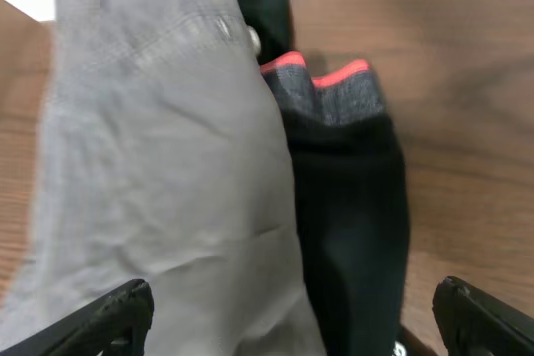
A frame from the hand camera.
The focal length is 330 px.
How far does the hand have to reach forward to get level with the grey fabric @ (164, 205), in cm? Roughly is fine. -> The grey fabric @ (164, 205): 8 centimetres.
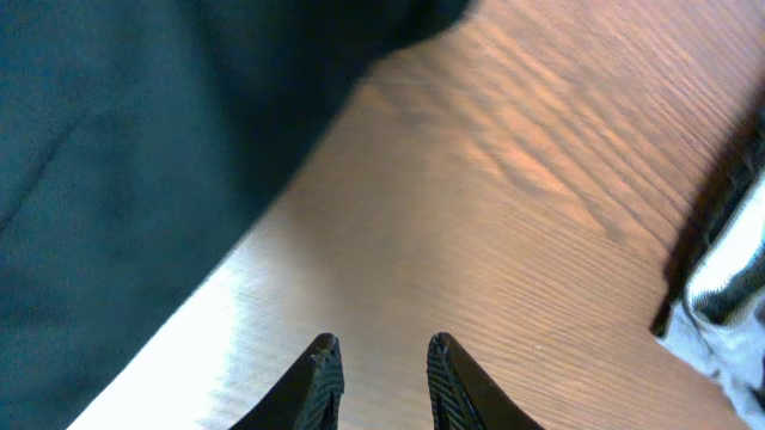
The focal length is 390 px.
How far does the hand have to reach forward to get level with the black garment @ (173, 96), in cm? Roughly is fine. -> The black garment @ (173, 96): 8 centimetres.
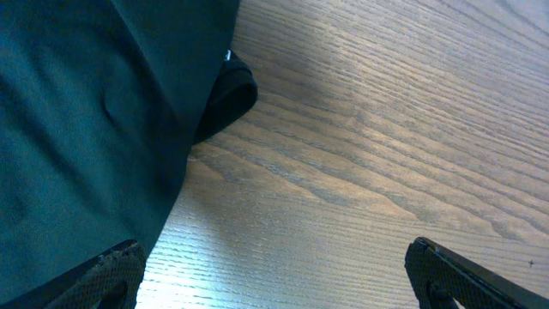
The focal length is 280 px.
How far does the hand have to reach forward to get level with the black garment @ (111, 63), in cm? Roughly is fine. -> The black garment @ (111, 63): 9 centimetres.
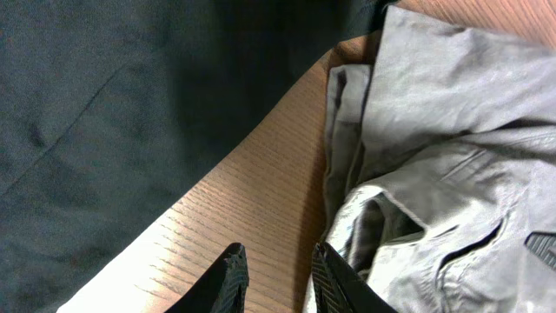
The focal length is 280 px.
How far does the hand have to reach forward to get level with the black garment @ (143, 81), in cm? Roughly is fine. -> The black garment @ (143, 81): 8 centimetres.
